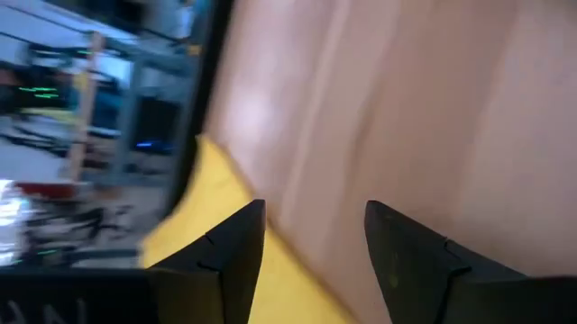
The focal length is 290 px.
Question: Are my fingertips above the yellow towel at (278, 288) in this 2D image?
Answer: yes

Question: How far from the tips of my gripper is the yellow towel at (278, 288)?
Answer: 80 millimeters

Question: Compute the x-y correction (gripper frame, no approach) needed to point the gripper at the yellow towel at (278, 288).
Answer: 18 millimeters left and 69 millimeters down

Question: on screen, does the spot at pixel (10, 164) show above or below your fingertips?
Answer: above

